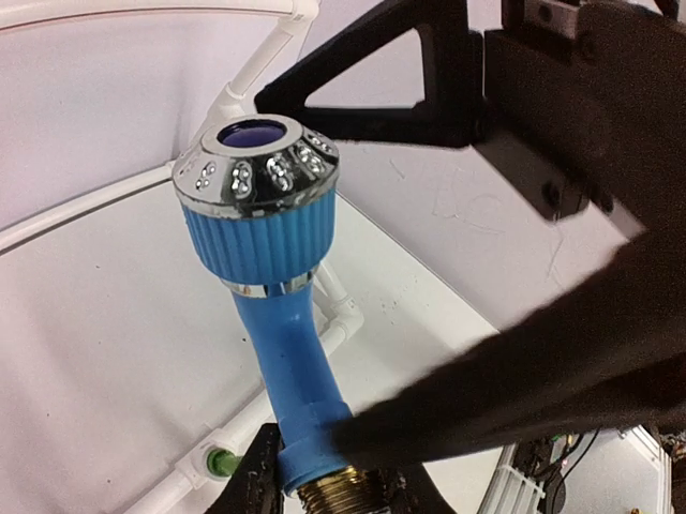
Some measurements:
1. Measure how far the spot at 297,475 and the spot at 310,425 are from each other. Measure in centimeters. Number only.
1.3
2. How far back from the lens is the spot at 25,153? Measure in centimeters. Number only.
35.5
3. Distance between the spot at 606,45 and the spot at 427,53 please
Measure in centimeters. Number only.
6.1
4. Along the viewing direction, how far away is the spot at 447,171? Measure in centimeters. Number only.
62.2
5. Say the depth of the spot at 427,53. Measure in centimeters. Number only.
10.5
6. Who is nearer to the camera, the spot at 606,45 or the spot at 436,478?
spot at 606,45
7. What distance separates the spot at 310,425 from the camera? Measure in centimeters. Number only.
7.7
